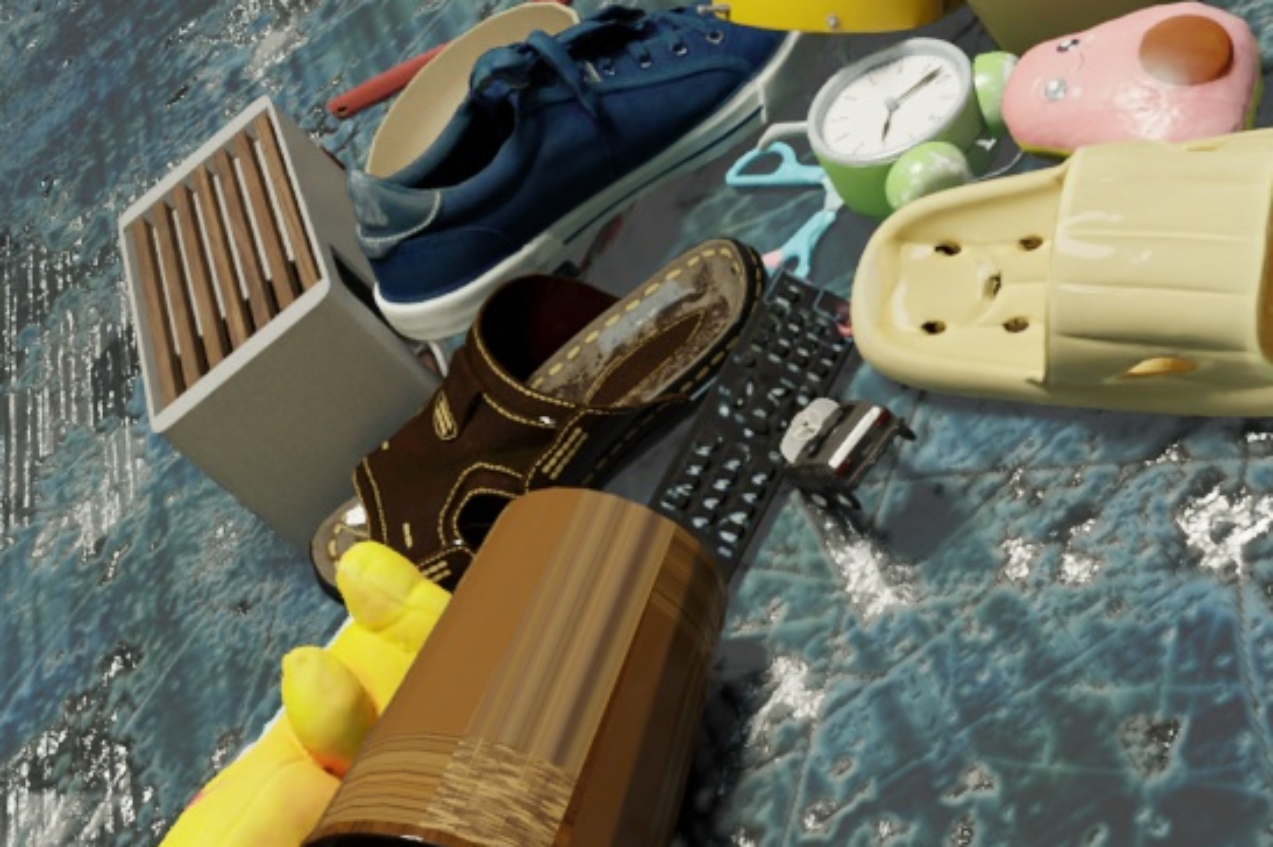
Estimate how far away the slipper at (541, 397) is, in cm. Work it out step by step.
Opposite edges: (324, 591), (744, 243)
Physical span across the line of sight ~ 25.2 cm
Span in the image = sqrt((744 - 324)**2 + (591 - 243)**2) = 545 px
Focal length ~ 2140 px
Distance from the camera = focal length * physical span / span in the image = 2140 * 25.2 / 545 = 99.0 cm
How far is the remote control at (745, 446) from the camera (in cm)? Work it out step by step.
Opposite edges: (826, 290), (697, 537)
Physical span across the line of sight ~ 11.9 cm
Span in the image = sqrt((826 - 697)**2 + (537 - 290)**2) = 279 px
Distance from the camera = focal length * physical span / span in the image = 2140 * 11.9 / 279 = 91.3 cm
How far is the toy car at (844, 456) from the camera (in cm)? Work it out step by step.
Opposite edges: (877, 404), (797, 489)
Physical span across the line of sight ~ 4.7 cm
Span in the image = sqrt((877 - 797)**2 + (489 - 404)**2) = 117 px
Distance from the camera = focal length * physical span / span in the image = 2140 * 4.7 / 117 = 86.0 cm
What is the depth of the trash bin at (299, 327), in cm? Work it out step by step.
Opposite edges: (144, 193), (386, 438)
Physical span across the line of sight ~ 18.5 cm
Span in the image = sqrt((386 - 144)**2 + (438 - 193)**2) = 344 px
Distance from the camera = focal length * physical span / span in the image = 2140 * 18.5 / 344 = 115.1 cm
